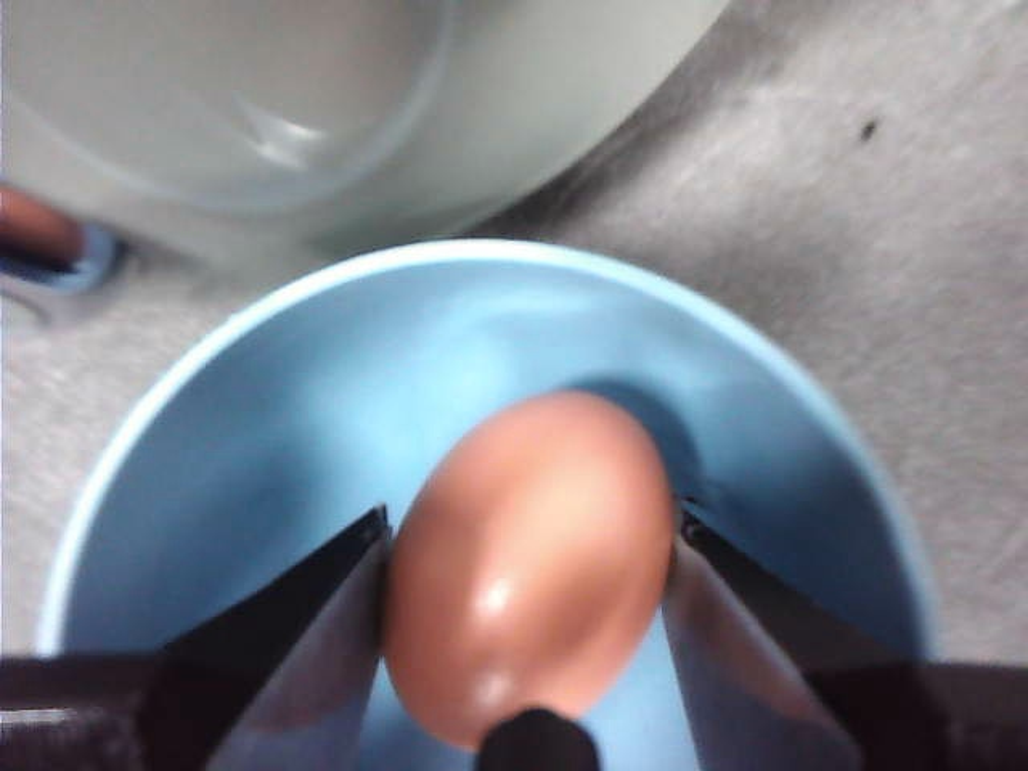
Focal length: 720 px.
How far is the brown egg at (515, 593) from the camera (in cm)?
10.9
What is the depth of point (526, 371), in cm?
13.4
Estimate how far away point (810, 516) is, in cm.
11.3
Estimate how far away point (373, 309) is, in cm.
11.1
